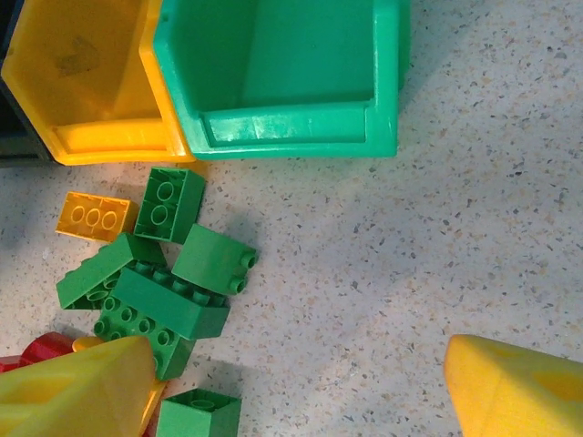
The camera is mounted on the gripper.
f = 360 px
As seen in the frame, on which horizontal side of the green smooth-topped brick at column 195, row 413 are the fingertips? right
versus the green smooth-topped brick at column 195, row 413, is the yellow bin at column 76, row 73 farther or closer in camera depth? farther
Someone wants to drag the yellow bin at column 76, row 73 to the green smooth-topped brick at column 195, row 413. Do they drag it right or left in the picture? right
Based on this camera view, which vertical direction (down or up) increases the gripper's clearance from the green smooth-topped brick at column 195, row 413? up
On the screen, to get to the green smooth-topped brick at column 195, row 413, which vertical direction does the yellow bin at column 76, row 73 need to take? down
